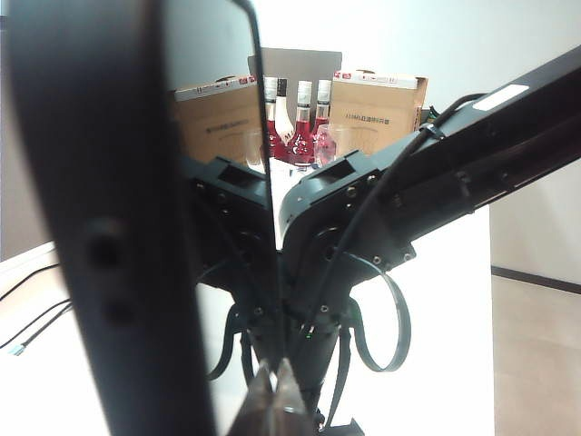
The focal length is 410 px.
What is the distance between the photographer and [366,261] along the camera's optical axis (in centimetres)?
21.1

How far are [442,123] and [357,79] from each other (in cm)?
101.7

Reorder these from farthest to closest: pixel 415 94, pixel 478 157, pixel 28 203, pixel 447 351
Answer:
pixel 415 94 > pixel 28 203 > pixel 447 351 > pixel 478 157

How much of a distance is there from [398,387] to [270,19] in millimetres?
1922

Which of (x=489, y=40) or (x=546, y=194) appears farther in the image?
(x=546, y=194)

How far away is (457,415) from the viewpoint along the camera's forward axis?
1.447ft

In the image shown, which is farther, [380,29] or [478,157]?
[380,29]

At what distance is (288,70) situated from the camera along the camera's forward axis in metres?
1.358

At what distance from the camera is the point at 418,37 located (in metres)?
1.814

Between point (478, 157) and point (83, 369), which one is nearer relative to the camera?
point (478, 157)

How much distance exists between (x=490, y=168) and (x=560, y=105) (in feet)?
0.137

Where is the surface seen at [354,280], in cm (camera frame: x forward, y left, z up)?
(21.4, -2.9, -3.2)

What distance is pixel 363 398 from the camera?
17.89 inches

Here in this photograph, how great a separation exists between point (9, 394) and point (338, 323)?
1.262 ft

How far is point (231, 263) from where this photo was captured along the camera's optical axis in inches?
8.87

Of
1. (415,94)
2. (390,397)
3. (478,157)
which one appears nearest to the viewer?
(478,157)

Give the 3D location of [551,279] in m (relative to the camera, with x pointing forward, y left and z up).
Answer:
(2.101, -1.284, -0.306)

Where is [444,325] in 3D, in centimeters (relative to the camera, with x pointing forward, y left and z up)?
(58.6, -20.7, -15.1)

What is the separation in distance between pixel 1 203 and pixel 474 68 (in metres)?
1.809

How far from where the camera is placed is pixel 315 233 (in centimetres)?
21.0

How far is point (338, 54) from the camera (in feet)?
5.533

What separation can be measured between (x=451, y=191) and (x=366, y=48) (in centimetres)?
188.0

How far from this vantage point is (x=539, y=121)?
0.643 feet
